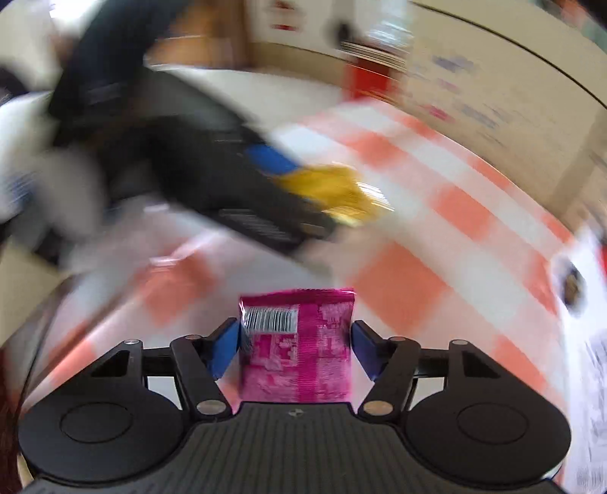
The yellow packet — depth? In centimetres, please. Tell me briefly. -> Roughly 19.0 cm.
What depth does the camera see the pink snack packet at? In centimetres, please. Tell me briefly. -> About 12.1 cm.
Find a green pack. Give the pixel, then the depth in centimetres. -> This image doesn't seem to have a green pack in it.
Please report the distance between the lens and the surface at (127,264). In centimetres, please. Tell me briefly. -> Somewhere near 19.7 cm.
